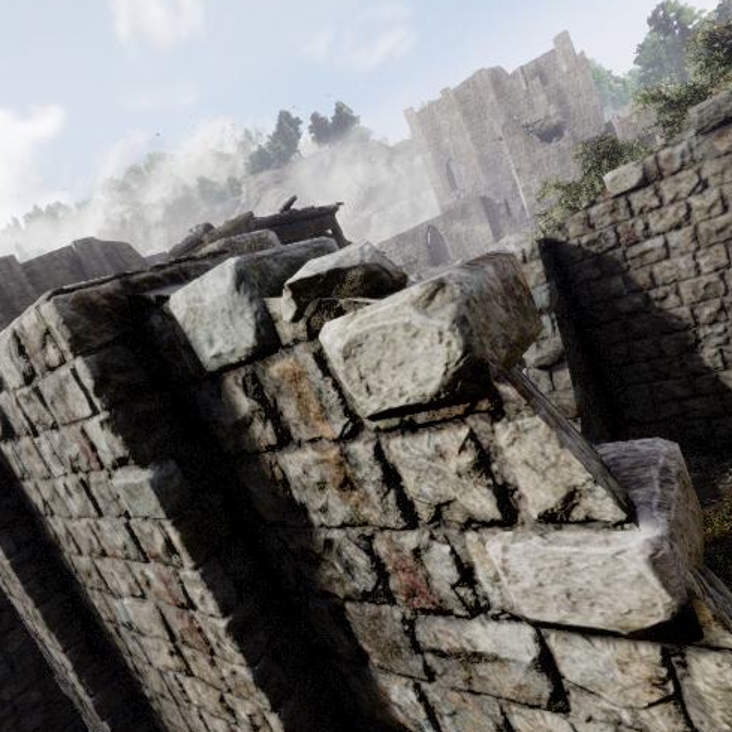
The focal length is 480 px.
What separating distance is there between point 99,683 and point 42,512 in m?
2.35

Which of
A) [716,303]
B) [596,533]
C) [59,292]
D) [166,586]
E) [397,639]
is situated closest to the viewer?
[596,533]

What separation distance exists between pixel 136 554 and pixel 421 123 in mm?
68866

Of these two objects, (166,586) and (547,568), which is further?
(166,586)

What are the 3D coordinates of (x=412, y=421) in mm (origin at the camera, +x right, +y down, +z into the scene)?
(179, 224, 1948)

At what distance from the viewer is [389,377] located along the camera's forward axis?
1.87 meters

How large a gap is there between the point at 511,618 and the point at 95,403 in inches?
90.0

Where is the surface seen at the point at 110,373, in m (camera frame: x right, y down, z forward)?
(-1.38, 0.04, 2.47)

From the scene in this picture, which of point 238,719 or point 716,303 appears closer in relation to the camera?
point 238,719

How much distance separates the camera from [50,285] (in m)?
25.5

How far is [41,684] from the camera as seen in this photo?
7.77 metres

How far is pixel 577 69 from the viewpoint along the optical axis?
56989 mm

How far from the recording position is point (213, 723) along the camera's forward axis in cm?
341

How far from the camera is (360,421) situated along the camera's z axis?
2.09m

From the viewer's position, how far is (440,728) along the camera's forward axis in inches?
104

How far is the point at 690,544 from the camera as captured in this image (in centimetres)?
186

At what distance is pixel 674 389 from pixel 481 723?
31.8ft

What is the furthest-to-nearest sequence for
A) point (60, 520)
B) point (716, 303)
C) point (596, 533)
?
point (716, 303) → point (60, 520) → point (596, 533)

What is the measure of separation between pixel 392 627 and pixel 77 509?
2.34 m

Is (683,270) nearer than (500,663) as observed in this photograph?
No

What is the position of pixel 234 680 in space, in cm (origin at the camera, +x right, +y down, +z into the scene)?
(-82, 194, 290)

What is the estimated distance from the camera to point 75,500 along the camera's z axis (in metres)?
3.20

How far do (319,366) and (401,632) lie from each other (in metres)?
1.49
